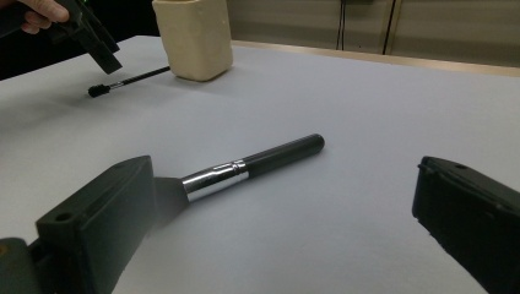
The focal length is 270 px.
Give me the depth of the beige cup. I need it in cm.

It's roughly 35.0 centimetres from the lens.

